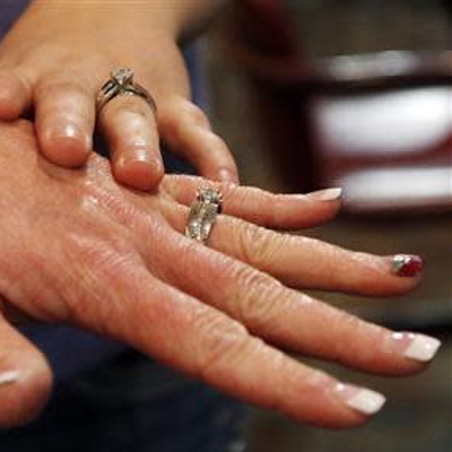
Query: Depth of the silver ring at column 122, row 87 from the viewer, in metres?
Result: 0.685 metres.
